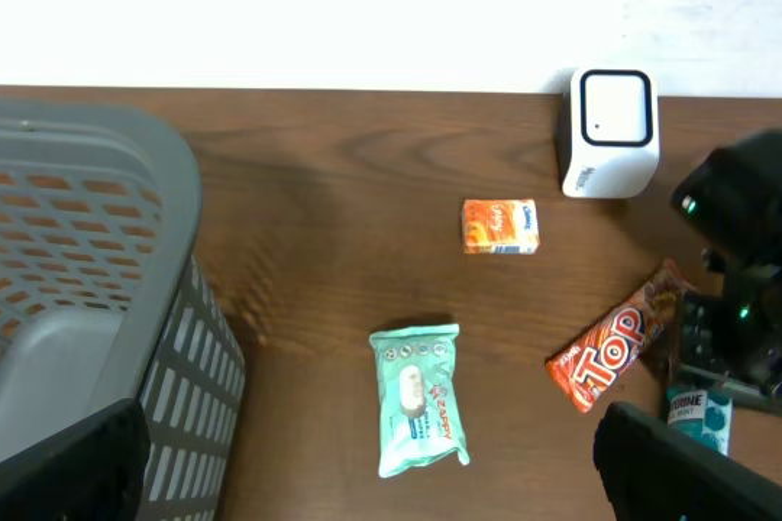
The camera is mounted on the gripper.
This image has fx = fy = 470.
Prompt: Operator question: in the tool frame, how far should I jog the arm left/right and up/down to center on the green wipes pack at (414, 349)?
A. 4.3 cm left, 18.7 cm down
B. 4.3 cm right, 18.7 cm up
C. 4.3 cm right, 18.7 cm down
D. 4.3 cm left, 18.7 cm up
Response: C.

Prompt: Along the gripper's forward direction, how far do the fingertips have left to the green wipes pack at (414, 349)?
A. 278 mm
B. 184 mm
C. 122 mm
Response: A.

